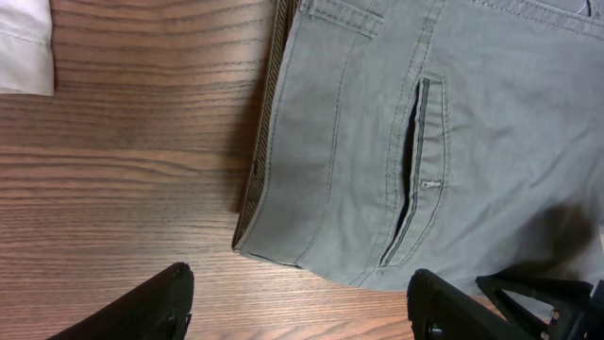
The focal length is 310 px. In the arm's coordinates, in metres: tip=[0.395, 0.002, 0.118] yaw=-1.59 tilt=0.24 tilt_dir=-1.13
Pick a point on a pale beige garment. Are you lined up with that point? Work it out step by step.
Pale beige garment: pixel (25, 22)
Where the gripper would land: (272, 187)
Error right in the image ~ -0.116 m
Error up in the image ~ 0.081 m
Image right, in the arm's axes = (cos(yaw), sin(yaw)) = (cos(-1.59), sin(-1.59)) = (-0.019, -1.000)
Image up, in the arm's axes = (-sin(yaw), cos(yaw)) = (1.000, -0.019)
Move = error right * image right + error up * image up = -0.116 * (-0.019, -1.000) + 0.081 * (1.000, -0.019) = (0.083, 0.114) m
New position = tip + move = (0.395, 0.002) + (0.083, 0.114) = (0.478, 0.116) m
Length of the move = sqrt(0.083**2 + 0.114**2) = 0.141 m
Lined up (within 0.02 m)? 0.141 >= 0.02, so no
